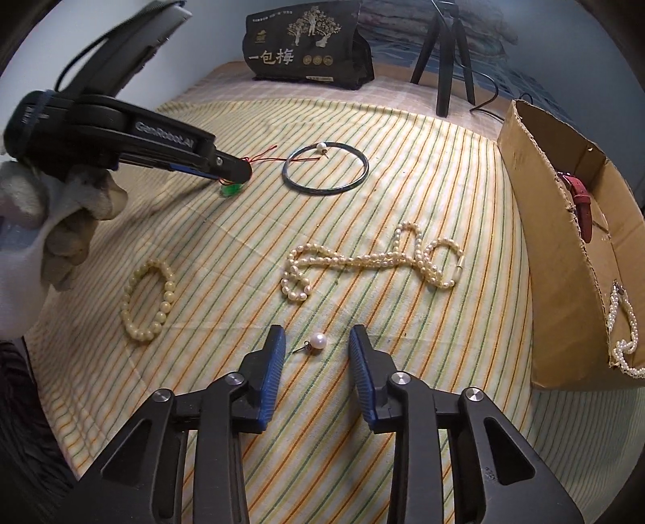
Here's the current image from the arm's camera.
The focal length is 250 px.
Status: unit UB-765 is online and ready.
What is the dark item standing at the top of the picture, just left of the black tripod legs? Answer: A black bag with a gold tree design
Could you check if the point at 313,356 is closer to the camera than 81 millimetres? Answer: No.
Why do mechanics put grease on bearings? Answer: Grease reduces friction and wear so the moving parts run smoothly and last longer.
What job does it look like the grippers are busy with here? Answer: They seem to be picking up jewelry from a cloth-covered table, perhaps to put it in a box.
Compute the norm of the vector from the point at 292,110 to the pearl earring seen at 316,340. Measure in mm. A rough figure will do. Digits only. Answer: 266
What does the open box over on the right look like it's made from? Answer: Brown cardboard
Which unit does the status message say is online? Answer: UB-765
